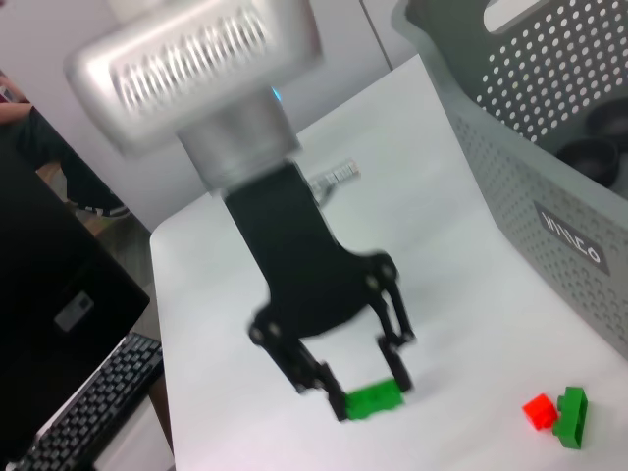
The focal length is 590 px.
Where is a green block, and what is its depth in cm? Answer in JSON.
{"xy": [374, 399], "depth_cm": 37.6}
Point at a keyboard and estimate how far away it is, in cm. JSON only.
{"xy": [88, 412], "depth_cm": 85.0}
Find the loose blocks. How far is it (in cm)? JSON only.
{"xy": [554, 414], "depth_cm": 34.3}
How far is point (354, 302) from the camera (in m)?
0.335
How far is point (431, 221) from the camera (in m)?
0.519
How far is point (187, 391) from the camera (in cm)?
51.9
